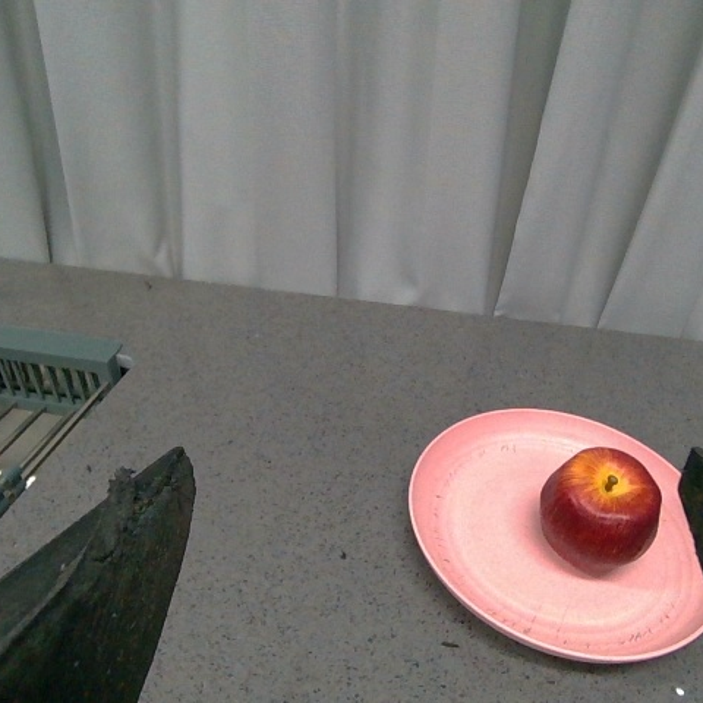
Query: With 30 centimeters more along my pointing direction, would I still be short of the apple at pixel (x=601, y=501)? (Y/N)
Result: N
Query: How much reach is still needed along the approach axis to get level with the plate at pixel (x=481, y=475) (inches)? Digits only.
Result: 11.6
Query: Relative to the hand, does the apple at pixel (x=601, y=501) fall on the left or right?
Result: right
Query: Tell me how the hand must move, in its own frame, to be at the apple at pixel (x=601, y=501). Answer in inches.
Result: right: 5.4; down: 7.9; forward: 8.0
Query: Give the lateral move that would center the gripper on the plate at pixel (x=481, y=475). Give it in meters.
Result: right: 0.077
